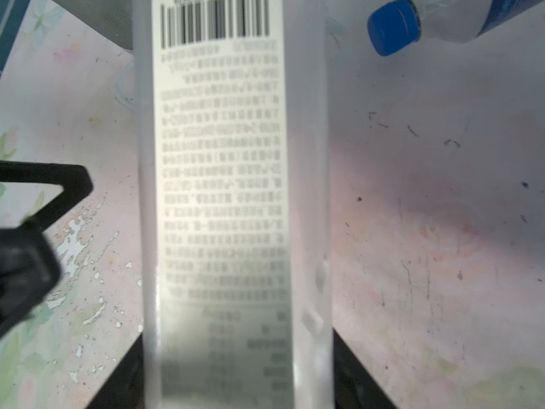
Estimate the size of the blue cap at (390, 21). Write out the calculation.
Real size ≈ 2.9 cm
Edge pixels: (382, 6), (405, 46)
Size in pixels = √((405 − 382)² + (46 − 6)²) = 46 px
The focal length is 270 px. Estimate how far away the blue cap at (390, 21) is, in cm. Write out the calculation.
Depth = focal length × real size ÷ size in pixels = 270 × 2.9 ÷ 46 = 17.0 cm
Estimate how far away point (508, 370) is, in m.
0.16
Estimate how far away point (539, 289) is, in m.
0.16
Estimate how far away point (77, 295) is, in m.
0.32
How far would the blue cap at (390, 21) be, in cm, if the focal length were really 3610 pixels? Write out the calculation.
Depth = focal length × real size ÷ size in pixels = 3610 × 2.9 ÷ 46 = 227.6 cm
